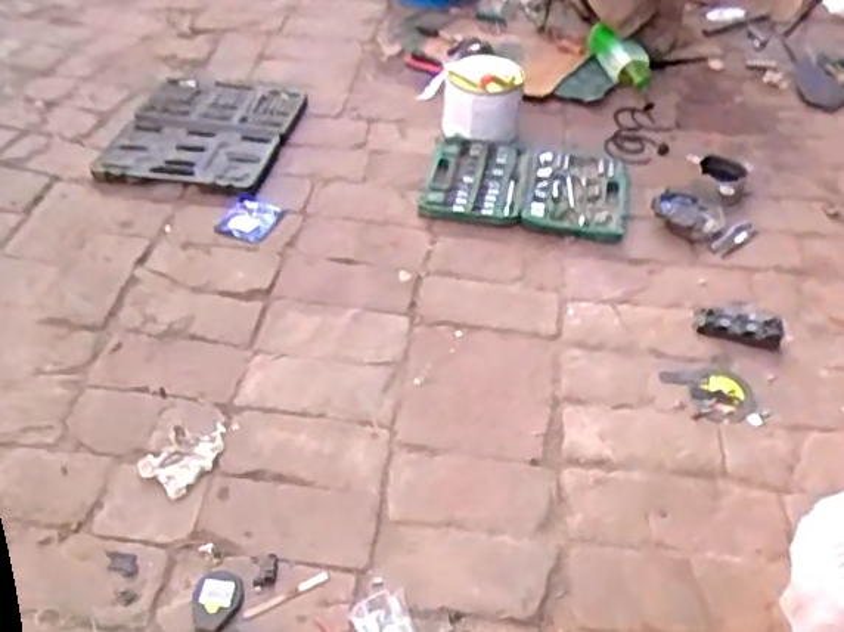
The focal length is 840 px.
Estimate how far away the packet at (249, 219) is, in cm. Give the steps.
Endpoints: (215, 229), (283, 211)
Actual size ≈ 13.2 cm
Apparent size = √((283 − 215)² + (229 − 211)²) = 70 px
Depth = focal length × actual size ÷ apparent size = 840 × 13.2 ÷ 70 = 158.4 cm
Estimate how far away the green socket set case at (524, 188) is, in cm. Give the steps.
Endpoints: (429, 174), (628, 202)
Actual size ≈ 39.2 cm
Apparent size = √((628 − 429)² + (202 − 174)²) = 201 px
Depth = focal length × actual size ÷ apparent size = 840 × 39.2 ÷ 201 = 163.8 cm
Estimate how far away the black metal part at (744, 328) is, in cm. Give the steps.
Endpoints: (695, 315), (784, 335)
Actual size ≈ 14.9 cm
Apparent size = √((784 − 695)² + (335 − 315)²) = 91 px
Depth = focal length × actual size ÷ apparent size = 840 × 14.9 ÷ 91 = 137.5 cm
